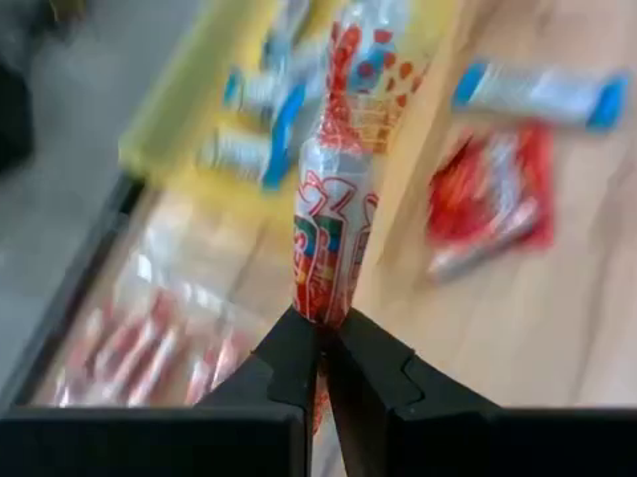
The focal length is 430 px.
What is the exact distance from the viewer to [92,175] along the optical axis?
71.24 inches

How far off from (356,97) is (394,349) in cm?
4.6

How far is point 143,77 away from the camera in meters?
1.971

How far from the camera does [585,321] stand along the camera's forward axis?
235 mm

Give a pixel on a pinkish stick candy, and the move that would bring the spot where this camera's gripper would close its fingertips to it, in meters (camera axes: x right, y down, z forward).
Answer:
[331,227], offset (0.002, -0.022, -0.031)

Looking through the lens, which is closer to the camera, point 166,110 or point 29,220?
point 166,110

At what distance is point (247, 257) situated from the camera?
0.320 metres

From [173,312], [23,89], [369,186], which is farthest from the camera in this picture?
[23,89]

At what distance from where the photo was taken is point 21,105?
2173mm

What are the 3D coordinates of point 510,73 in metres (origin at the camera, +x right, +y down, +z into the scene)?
(0.132, -0.114, 0.309)

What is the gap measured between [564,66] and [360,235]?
0.949 feet

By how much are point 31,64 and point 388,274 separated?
298.4 centimetres

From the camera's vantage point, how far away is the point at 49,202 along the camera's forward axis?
183.8cm

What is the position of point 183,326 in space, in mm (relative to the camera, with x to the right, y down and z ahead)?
(-100, 65, 310)

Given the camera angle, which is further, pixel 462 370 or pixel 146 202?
pixel 146 202

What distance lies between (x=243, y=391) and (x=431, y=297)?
21.9 cm

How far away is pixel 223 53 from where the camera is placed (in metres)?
0.390

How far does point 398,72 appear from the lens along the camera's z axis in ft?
0.259
